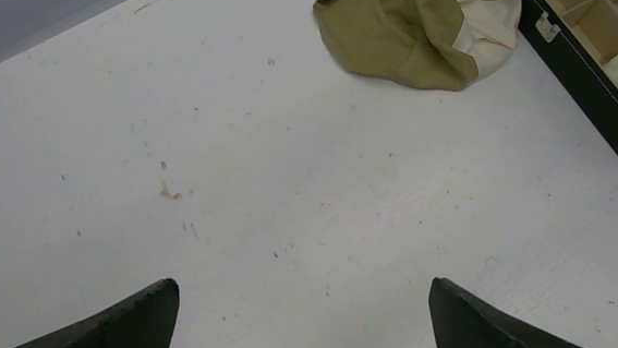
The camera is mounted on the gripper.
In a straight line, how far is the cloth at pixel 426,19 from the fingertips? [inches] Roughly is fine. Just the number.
15
